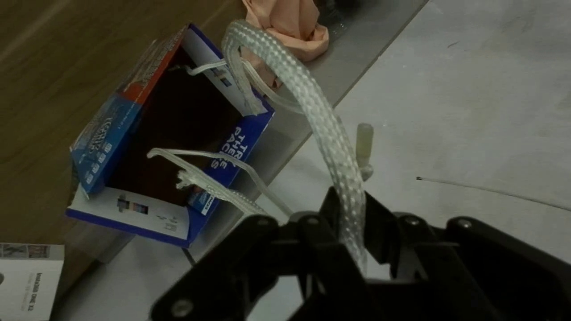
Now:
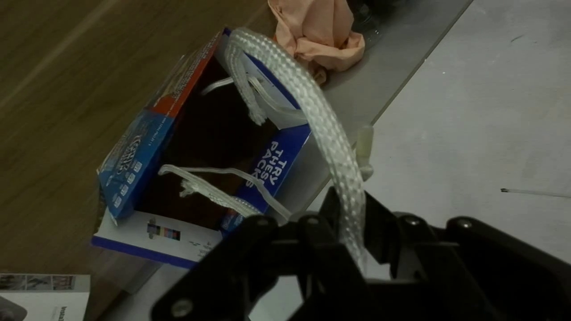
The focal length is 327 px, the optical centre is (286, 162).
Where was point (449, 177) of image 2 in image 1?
[381, 165]
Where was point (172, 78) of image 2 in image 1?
[142, 64]
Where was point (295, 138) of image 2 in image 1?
[256, 124]
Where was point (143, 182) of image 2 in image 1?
[114, 161]
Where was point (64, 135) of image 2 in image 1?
[37, 114]
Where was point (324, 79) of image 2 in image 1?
hidden
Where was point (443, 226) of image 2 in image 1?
on the gripper
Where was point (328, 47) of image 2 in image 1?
[294, 39]
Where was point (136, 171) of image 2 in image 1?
[107, 151]
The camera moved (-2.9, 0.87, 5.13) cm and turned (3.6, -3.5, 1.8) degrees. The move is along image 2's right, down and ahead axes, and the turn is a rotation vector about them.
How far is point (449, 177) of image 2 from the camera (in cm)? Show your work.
Same point in image 1: (381, 165)
Lens distortion: small
Without the rotation = (381, 165) rotated by (-3.6, 3.5, -1.8) degrees = (404, 182)
Disparity in x = 404 - 449 = -45 px
Pixels from centre = 404 - 286 = 118 px
Depth = (focal length · move right - pixels from centre · move ahead) / disparity = (327 · (-2.9) - 118 · 5.13) / (-45) = (-948.3 - 605.34) / (-45) = -1553.64 / (-45) = 34.5 cm
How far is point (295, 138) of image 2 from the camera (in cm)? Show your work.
Same point in image 1: (256, 124)
Lens distortion: small
Without the rotation = (256, 124) rotated by (-3.6, 3.5, -1.8) degrees = (275, 145)
Disparity in x = 275 - 295 = -20 px
Pixels from centre = 275 - 286 = -11 px
Depth = (focal length · move right - pixels from centre · move ahead) / disparity = (327 · (-2.9) - (-11) · 5.13) / (-20) = (-948.3 - (-56.43)) / (-20) = -891.87 / (-20) = 44.6 cm
